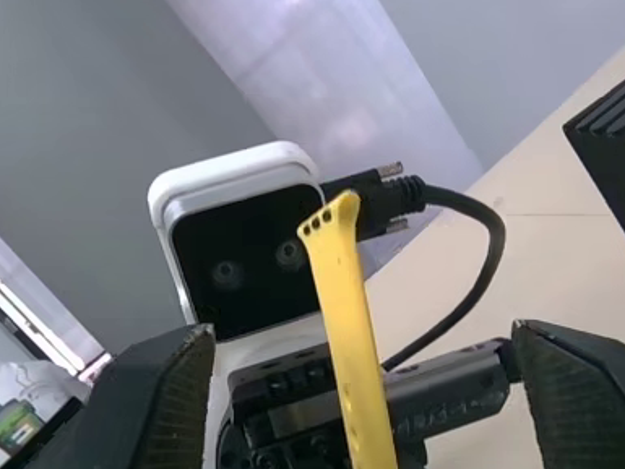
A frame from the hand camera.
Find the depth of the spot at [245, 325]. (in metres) About 0.181 m.
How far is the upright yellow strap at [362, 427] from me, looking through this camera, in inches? About 4.1 in.
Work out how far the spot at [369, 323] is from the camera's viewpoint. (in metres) About 0.109 m.
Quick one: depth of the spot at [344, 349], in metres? About 0.110 m.
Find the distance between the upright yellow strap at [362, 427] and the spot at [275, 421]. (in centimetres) About 5.9 cm.
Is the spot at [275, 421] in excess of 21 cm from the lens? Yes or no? No.
